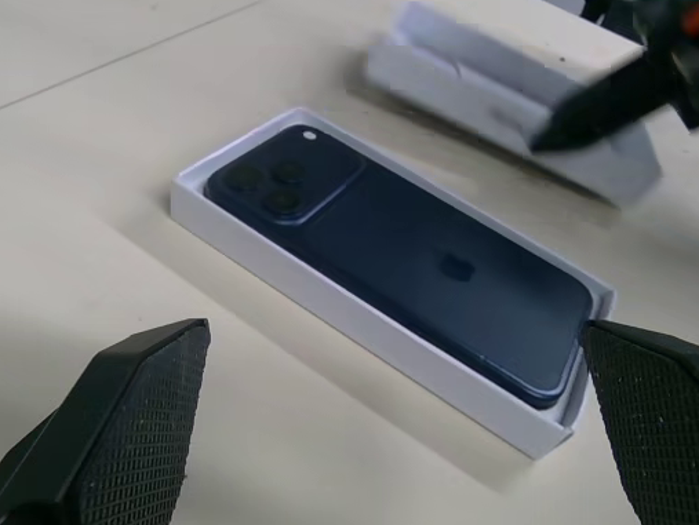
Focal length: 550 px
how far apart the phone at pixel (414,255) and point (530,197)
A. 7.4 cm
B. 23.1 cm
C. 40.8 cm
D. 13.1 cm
D.
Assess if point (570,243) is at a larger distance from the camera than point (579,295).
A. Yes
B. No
A.
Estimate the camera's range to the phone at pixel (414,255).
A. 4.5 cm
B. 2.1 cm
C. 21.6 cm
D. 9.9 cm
C.
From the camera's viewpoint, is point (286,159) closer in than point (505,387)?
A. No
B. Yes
A.
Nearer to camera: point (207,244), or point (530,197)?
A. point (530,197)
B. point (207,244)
B.
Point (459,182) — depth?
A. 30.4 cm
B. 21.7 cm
A.
